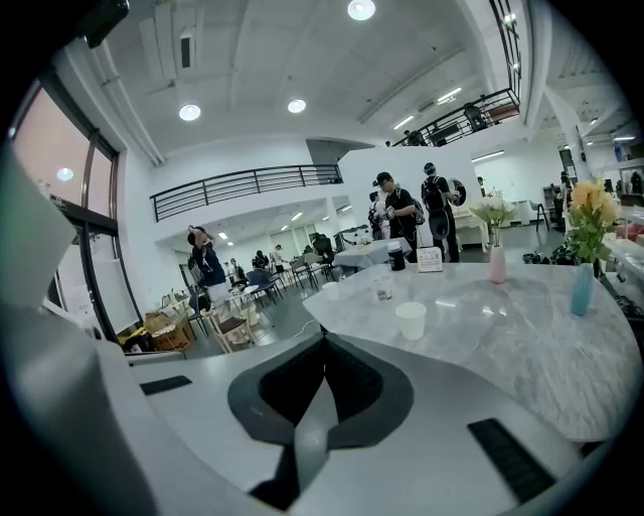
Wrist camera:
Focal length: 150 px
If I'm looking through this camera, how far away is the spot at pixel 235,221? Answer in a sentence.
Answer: The z-distance from the camera to the spot at pixel 235,221 is 405.1 centimetres.
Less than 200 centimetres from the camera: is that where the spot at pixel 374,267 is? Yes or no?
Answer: Yes
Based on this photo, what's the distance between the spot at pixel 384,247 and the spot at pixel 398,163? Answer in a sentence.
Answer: distance from the spot at pixel 384,247 to the spot at pixel 398,163 is roughly 301.3 centimetres
